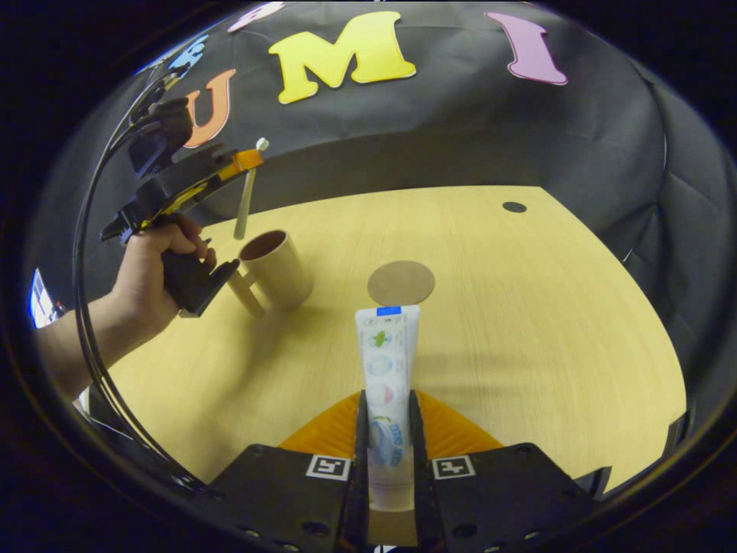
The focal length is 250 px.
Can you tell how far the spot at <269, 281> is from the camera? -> approx. 311 mm
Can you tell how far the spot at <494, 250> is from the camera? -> approx. 362 mm
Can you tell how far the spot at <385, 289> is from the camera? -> approx. 338 mm
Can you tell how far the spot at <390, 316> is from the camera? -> approx. 140 mm
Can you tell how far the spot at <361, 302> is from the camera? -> approx. 329 mm
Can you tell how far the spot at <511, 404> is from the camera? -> approx. 178 mm
